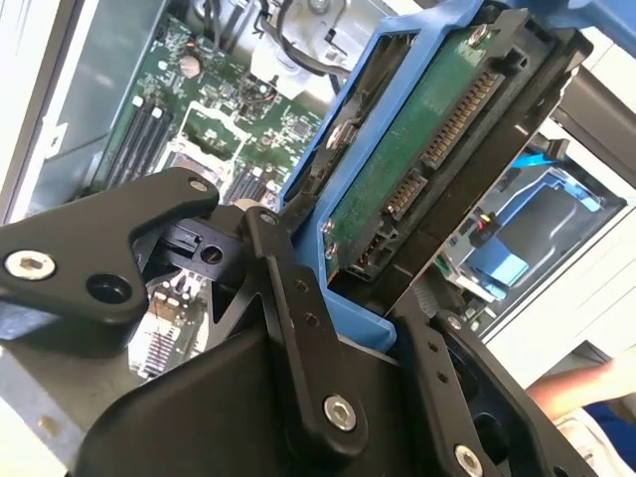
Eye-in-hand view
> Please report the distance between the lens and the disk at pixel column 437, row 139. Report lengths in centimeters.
The disk at pixel column 437, row 139 sits about 10.5 cm away.
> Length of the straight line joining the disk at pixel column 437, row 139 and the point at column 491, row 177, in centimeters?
Just about 1.7 cm.
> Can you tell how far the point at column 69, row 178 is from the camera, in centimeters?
Roughly 38.9 cm from the viewpoint.
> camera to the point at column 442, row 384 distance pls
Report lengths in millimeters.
Looks like 87 mm.
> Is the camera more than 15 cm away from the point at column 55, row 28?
yes
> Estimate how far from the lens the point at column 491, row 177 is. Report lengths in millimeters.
Looks like 102 mm.
